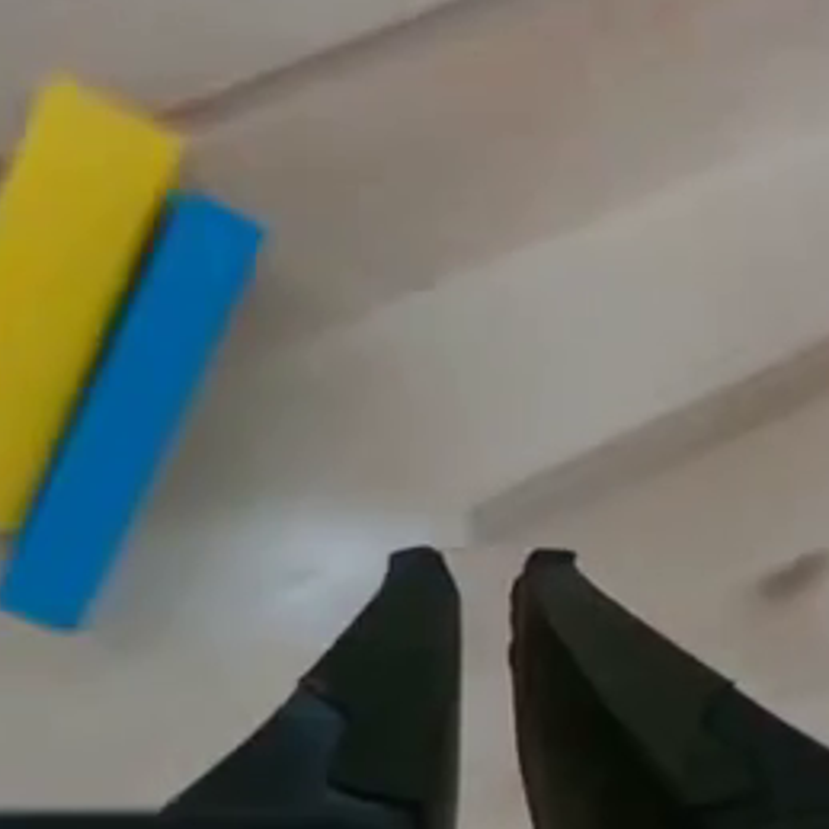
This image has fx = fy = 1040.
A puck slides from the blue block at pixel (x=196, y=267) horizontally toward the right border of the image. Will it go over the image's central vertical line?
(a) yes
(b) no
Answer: (a)
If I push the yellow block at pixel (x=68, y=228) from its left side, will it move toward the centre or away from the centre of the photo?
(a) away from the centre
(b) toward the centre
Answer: (b)
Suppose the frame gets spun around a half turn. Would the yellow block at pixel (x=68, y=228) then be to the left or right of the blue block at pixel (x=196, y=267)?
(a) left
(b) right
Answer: (b)
